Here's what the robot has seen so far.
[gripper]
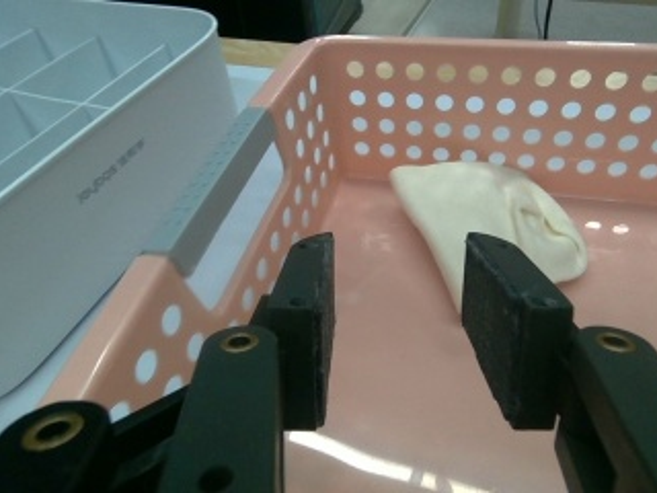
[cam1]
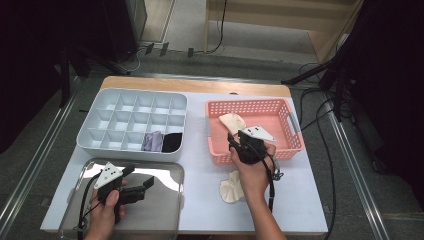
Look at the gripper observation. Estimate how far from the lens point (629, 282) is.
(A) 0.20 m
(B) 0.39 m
A
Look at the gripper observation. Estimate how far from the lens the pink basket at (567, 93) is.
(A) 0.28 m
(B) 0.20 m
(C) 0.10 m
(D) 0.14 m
B
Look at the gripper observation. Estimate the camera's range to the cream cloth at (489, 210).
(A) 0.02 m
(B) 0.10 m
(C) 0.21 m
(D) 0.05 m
C
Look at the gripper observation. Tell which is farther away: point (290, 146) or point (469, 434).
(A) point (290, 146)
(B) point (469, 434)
A
